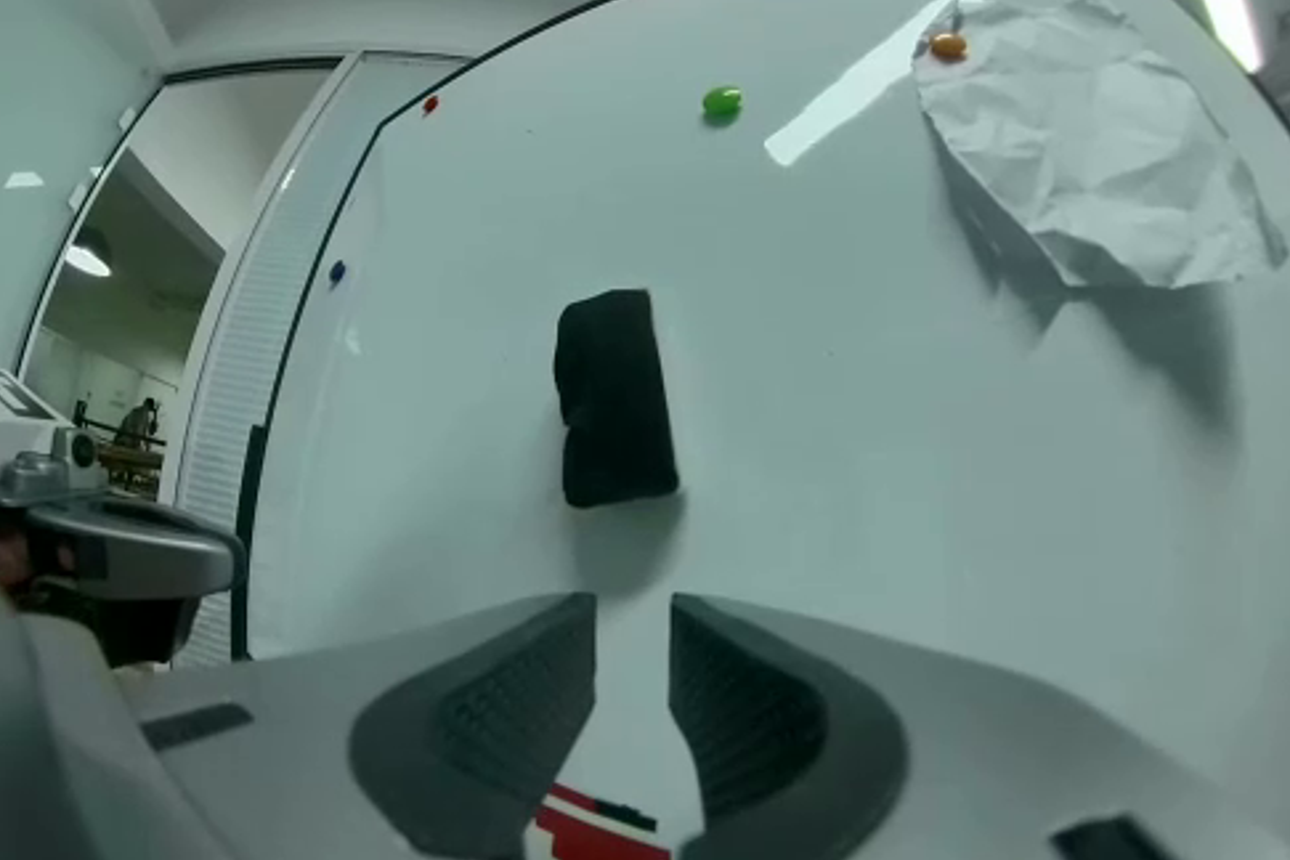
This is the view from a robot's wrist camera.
Q1. width of the black eraser located at (617,455)?
A1. Approximately 5.2cm.

Q2. What's the depth to the large white whiteboard located at (964,526)?
A2. Approximately 14.1cm.

